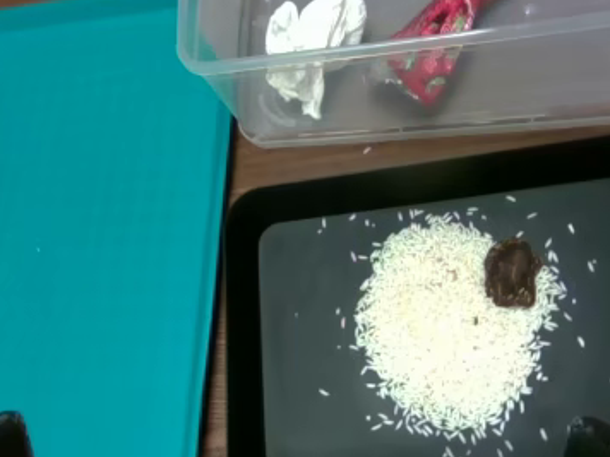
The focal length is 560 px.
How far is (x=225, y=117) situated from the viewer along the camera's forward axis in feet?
1.38

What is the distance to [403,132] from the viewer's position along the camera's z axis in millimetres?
388

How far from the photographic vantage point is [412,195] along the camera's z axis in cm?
36.2

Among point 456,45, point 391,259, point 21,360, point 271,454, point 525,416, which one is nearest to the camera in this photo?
point 456,45

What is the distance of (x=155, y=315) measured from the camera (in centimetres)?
38.3

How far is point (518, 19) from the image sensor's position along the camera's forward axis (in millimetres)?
398

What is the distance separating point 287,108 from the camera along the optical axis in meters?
0.39

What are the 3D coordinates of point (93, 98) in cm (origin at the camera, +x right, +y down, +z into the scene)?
(-17.7, -10.9, 46.3)

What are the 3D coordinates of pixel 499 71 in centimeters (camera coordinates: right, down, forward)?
(11.2, -9.1, 32.4)

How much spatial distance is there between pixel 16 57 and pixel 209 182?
24.5cm

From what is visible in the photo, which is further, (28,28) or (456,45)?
(28,28)

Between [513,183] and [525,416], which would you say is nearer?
[525,416]

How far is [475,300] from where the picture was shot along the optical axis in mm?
335

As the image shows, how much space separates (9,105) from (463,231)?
1.301 feet

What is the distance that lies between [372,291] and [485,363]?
7.9cm

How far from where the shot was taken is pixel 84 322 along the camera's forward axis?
0.39m

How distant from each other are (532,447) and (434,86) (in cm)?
21.5

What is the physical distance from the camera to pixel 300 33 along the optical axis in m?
0.38

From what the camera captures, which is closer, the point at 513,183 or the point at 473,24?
the point at 513,183

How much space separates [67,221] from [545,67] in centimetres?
34.8

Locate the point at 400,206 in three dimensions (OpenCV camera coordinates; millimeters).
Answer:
(63, -14, 370)

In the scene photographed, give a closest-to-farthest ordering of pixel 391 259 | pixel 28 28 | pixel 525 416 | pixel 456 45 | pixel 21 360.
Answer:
pixel 456 45 < pixel 525 416 < pixel 391 259 < pixel 21 360 < pixel 28 28

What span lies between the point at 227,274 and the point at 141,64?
0.22 m
